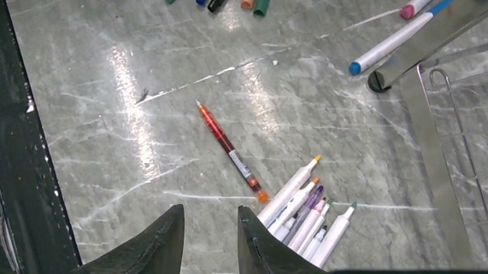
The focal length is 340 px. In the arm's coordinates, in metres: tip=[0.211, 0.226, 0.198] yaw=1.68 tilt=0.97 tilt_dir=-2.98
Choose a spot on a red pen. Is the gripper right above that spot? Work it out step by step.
Red pen: at (231, 150)
Going straight down, the gripper lands at: (231, 207)
Offset right in the picture ≈ 0.000 m
Offset up in the picture ≈ 0.056 m
Picture right, in the arm's axes = (cos(yaw), sin(yaw)) = (cos(1.68), sin(1.68)) = (-0.109, 0.994)
Picture up, in the arm's axes = (-sin(yaw), cos(yaw)) = (-0.994, -0.109)
Move = offset right × picture right + offset up × picture up = 0.000 × (-0.109, 0.994) + 0.056 × (-0.994, -0.109) = (-0.056, -0.006) m
Goal = tip + move = (0.211, 0.226) + (-0.056, -0.006) = (0.155, 0.220) m
Length of the move = √((-0.056)² + (-0.006)²) = 0.056 m
Lined up (within 0.02 m)? 0.056 ≥ 0.02, so no
